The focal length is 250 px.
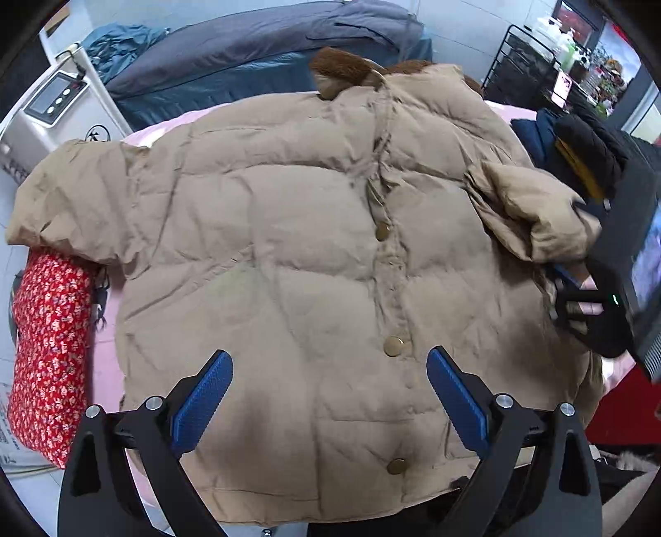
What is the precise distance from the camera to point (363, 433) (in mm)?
172

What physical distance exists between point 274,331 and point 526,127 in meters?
0.658

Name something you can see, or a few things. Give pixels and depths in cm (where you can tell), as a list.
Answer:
- white appliance (46,108)
- tan puffer jacket (289,248): 22.2 cm
- pink spotted spread (108,372)
- red floral cloth roll (50,351)

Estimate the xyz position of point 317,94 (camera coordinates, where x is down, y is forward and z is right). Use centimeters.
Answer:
(-27.8, 32.0, -2.2)

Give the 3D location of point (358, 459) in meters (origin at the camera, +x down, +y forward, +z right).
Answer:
(0.149, 0.164, 0.022)

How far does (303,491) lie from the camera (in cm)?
15.1

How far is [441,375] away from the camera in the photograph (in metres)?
0.093

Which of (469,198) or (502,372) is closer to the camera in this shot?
(502,372)

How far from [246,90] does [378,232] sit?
0.983 m

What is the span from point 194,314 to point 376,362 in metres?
0.164

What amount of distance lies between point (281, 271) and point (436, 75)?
0.336m

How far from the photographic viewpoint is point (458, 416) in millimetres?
73

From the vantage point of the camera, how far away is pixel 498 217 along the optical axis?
0.726 ft

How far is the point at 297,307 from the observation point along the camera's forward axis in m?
0.211

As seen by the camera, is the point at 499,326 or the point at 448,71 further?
the point at 448,71

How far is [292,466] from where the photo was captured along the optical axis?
0.159 meters

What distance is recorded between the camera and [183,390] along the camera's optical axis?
73 mm
